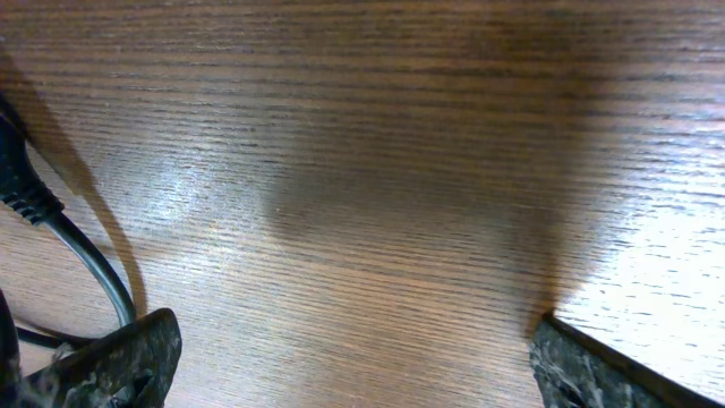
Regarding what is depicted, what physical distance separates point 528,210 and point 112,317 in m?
0.162

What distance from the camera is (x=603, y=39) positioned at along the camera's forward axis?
0.061 meters

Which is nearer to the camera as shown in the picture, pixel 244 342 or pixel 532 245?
pixel 532 245

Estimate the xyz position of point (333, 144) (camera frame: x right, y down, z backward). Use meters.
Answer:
(-0.006, -0.013, -0.084)

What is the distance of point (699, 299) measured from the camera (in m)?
0.080

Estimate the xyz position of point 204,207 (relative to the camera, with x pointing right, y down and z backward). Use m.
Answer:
(-0.044, 0.002, -0.105)

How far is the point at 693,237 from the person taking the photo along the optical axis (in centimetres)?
7.4

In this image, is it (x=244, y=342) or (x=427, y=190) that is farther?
(x=244, y=342)

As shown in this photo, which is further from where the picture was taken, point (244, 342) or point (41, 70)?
point (244, 342)

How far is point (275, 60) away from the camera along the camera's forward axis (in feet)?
0.255

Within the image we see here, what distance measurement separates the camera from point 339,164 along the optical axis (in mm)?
86

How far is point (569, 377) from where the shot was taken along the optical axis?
81 millimetres

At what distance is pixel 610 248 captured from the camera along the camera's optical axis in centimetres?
8.0

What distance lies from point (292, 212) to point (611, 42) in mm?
76

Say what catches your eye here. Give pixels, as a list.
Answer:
- black strand (96, 268)

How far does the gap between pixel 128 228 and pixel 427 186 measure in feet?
0.320

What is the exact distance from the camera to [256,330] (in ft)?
0.422
